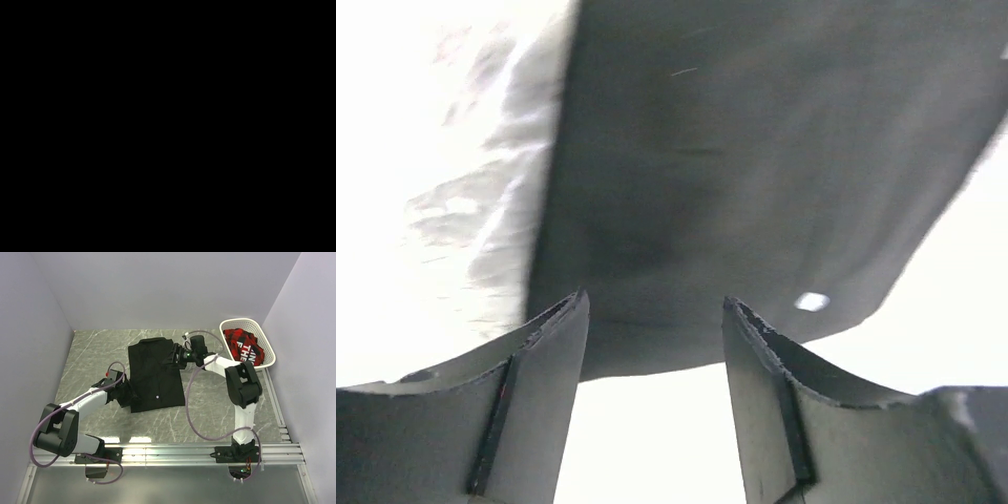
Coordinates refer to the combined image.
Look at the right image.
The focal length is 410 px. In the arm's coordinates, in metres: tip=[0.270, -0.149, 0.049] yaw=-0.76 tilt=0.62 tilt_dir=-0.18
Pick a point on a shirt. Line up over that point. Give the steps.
Shirt: pixel (756, 158)
Where the gripper would land: (610, 252)
Gap right in the image ≈ 0.072 m
Gap up in the image ≈ 0.031 m
Image right, in the arm's axes = (cos(yaw), sin(yaw)) = (cos(-0.76), sin(-0.76)) = (0.725, -0.689)
Image up, in the arm's axes = (-sin(yaw), cos(yaw)) = (0.689, 0.725)
Move = gap right · image right + gap up · image up = 0.072 · (0.725, -0.689) + 0.031 · (0.689, 0.725) = (0.074, -0.027) m
New position = tip + move = (0.270, -0.149) + (0.074, -0.027) = (0.344, -0.176) m
Length of the move = √(0.074² + (-0.027)²) = 0.079 m
Lined up before the move (within 0.02 m)? 0.079 ≥ 0.02, so no
